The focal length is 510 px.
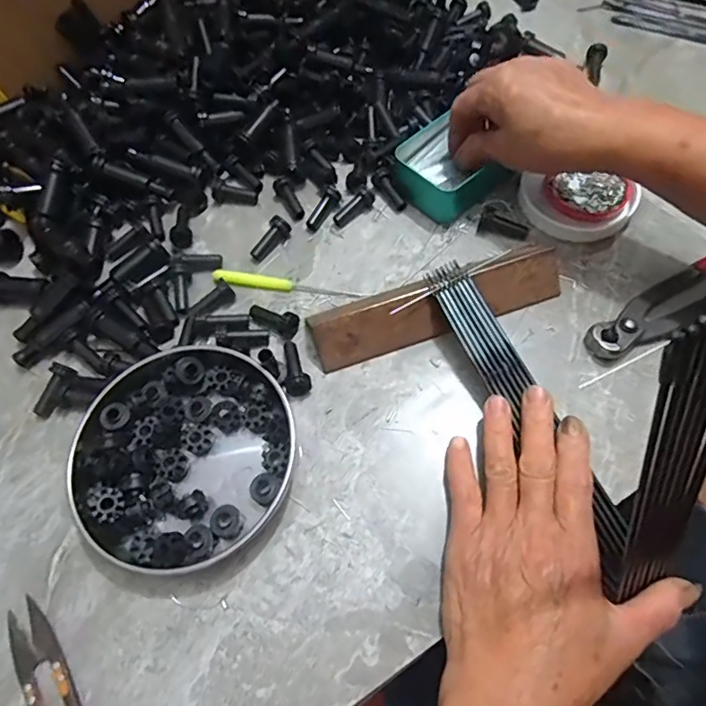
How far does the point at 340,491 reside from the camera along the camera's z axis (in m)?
0.321

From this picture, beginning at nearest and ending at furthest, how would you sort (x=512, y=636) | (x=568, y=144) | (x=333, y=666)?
(x=512, y=636), (x=333, y=666), (x=568, y=144)

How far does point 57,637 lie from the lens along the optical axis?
0.296 meters

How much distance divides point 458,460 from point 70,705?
0.254m

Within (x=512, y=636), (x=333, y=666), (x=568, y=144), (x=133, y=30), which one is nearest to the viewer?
(x=512, y=636)

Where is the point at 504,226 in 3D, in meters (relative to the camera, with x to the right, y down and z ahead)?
(0.119, -0.099, 0.398)

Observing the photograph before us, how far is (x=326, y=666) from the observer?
0.278 metres

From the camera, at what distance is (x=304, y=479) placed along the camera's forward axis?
0.327 metres

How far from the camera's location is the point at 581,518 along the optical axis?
0.272m

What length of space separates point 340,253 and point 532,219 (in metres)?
0.155

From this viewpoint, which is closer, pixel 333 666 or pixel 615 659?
pixel 615 659

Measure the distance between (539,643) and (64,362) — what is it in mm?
357

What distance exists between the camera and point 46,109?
0.460 m

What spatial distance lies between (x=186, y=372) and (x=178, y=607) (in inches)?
5.61

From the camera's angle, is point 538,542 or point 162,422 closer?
point 538,542

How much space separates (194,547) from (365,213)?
0.284m

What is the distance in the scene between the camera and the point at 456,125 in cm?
39.3

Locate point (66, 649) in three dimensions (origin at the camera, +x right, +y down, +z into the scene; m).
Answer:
(-0.165, 0.171, 0.292)

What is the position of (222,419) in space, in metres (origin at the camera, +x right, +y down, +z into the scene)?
(-0.087, 0.044, 0.338)

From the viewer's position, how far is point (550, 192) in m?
0.404

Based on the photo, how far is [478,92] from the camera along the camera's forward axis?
35.1 centimetres

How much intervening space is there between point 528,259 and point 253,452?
233 mm

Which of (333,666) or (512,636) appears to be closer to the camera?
(512,636)
